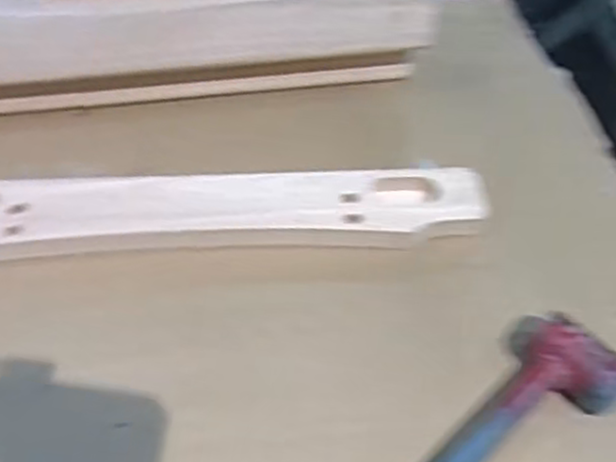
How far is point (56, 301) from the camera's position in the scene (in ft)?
1.862

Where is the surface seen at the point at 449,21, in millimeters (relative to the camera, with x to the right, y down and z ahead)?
(152, -225, 806)

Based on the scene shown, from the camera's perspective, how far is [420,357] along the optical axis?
1.889 feet

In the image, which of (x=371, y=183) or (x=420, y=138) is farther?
(x=420, y=138)

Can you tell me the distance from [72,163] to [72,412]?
0.267 meters

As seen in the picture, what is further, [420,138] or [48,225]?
[420,138]

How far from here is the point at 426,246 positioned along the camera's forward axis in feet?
2.014

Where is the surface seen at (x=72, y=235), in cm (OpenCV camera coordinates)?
(-18.8, 0.4, 59.5)

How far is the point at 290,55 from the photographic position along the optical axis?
71.4 cm

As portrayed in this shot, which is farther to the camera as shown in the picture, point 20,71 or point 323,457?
point 20,71

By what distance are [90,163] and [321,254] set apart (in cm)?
25.1

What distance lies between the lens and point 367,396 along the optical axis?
1.837 ft

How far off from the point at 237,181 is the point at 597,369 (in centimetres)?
31.3

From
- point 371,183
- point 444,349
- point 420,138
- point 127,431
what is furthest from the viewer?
point 420,138

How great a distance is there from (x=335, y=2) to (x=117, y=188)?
0.851 ft

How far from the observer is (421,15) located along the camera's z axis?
0.698 m

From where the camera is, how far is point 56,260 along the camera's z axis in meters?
0.584

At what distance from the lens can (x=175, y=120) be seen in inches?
28.41

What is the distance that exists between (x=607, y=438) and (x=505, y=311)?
4.64 inches

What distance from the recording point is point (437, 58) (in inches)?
30.33

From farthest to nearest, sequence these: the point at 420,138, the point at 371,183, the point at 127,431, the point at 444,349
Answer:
the point at 420,138 > the point at 371,183 > the point at 444,349 > the point at 127,431

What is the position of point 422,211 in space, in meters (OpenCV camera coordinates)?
(0.094, -0.016, 0.624)

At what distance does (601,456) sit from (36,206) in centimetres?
46.3
